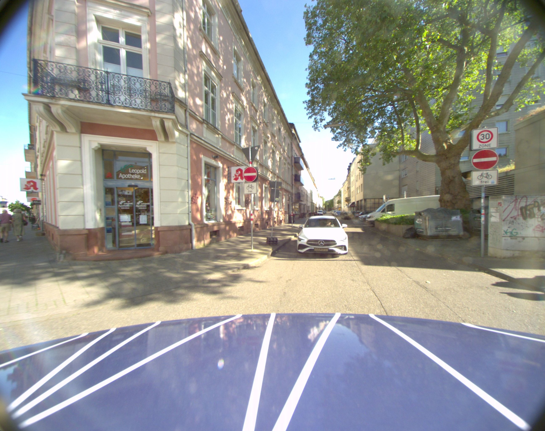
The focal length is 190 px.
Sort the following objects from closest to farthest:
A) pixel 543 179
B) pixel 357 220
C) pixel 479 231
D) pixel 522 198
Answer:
pixel 479 231, pixel 543 179, pixel 522 198, pixel 357 220

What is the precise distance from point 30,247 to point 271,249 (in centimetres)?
1135

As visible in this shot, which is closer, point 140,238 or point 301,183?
point 140,238

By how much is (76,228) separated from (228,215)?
5457mm

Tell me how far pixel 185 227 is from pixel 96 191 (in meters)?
2.91

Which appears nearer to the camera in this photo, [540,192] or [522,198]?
[540,192]

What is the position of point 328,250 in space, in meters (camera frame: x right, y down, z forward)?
(1.84, 1.11, 6.46)

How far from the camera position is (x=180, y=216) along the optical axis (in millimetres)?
6550

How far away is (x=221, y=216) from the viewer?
9.20 meters

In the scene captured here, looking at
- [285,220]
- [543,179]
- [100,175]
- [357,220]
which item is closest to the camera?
[100,175]

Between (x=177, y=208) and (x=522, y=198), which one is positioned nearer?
(x=177, y=208)

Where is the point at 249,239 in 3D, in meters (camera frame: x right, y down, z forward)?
(-1.34, 1.20, 10.69)

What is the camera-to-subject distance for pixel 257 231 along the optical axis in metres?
13.6

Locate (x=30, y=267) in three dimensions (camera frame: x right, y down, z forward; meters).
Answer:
(-7.08, 1.45, 5.57)

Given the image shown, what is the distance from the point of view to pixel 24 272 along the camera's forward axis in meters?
5.17

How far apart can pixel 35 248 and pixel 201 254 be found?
8483mm

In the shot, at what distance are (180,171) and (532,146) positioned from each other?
68.4ft

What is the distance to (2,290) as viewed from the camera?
13.4 feet

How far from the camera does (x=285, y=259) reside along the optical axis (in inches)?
295

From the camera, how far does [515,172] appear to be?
44.5ft

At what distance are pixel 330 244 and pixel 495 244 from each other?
481cm

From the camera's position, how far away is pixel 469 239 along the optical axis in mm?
9693

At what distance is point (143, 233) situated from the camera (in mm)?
9034
